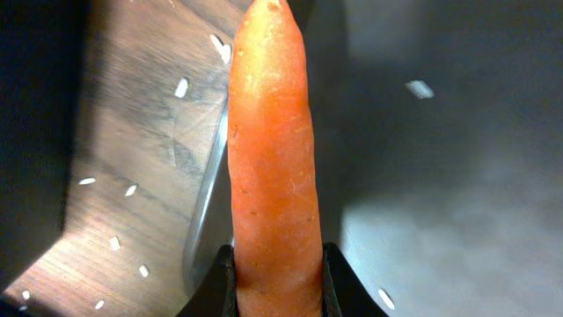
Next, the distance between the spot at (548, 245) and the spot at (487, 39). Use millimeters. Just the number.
74
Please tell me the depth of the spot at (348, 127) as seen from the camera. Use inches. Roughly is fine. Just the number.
4
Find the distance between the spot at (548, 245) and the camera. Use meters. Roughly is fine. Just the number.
0.10
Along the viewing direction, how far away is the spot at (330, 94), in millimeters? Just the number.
95
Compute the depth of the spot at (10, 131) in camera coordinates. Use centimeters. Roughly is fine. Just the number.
10
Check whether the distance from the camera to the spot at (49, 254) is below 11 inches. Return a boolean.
True
